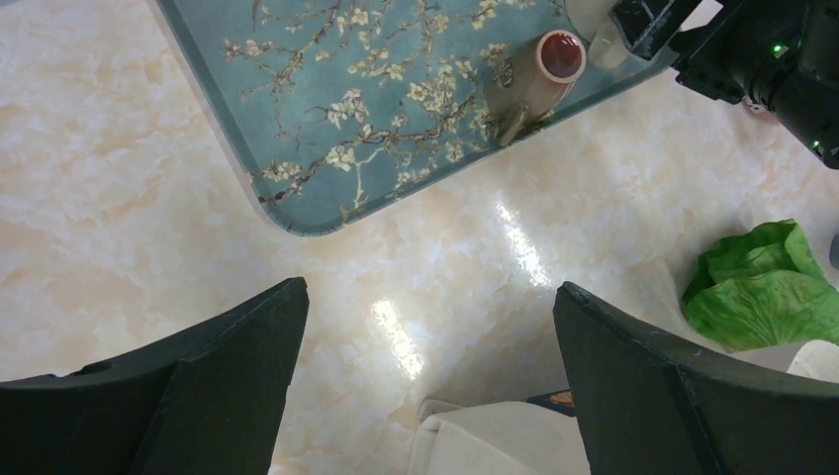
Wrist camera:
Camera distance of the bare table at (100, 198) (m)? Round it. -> Looking through the camera, the bare table at (100, 198) is about 0.35 m away.
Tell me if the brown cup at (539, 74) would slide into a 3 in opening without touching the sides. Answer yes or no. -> yes
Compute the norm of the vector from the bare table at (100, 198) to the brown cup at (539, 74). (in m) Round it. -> The bare table at (100, 198) and the brown cup at (539, 74) are 0.37 m apart.
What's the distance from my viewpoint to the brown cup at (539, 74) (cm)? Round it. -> In this image, the depth of the brown cup at (539, 74) is roughly 33 cm.
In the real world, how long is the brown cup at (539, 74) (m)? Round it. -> Based on the photo, the length of the brown cup at (539, 74) is estimated at 0.10 m.
